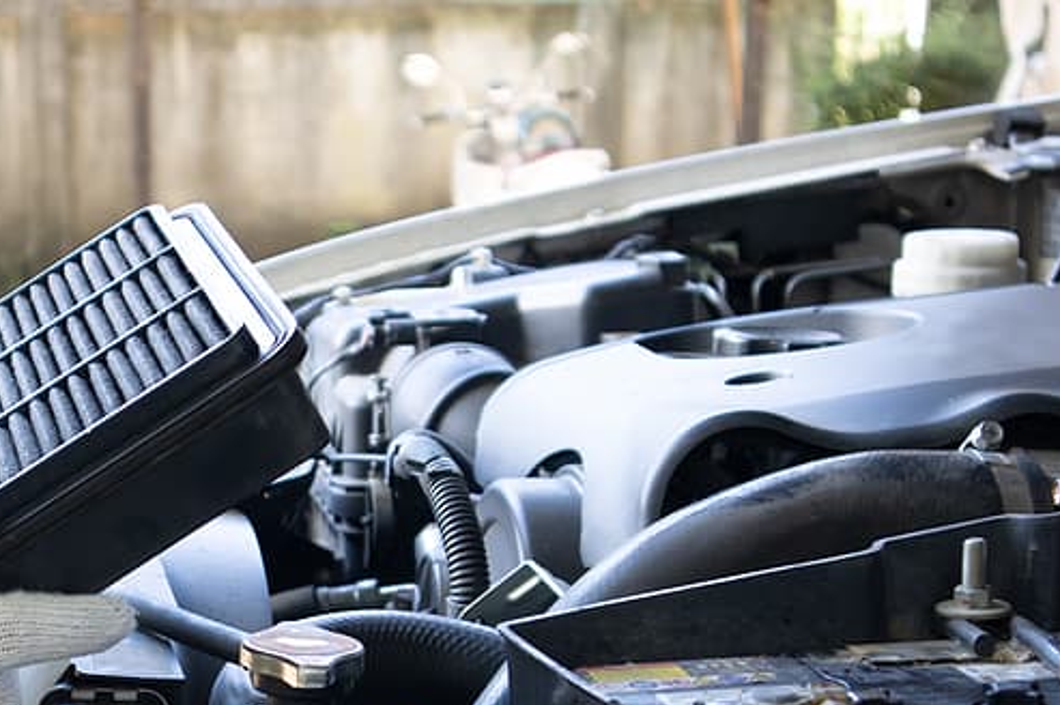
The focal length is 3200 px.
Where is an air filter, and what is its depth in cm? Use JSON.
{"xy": [72, 413], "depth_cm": 128.7}
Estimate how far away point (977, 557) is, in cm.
120.7
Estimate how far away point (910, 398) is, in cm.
145.7
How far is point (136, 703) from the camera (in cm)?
132.4
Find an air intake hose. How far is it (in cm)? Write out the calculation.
Location: (798, 521)
Opposite edges: (553, 607), (992, 469)
Apparent span = sqrt((992 - 553)^2 + (607 - 469)^2) = 460 px
True span ≈ 18.8 cm
Depth = focal length * true span / apparent span = 3200 * 18.8 / 460 = 130.8 cm
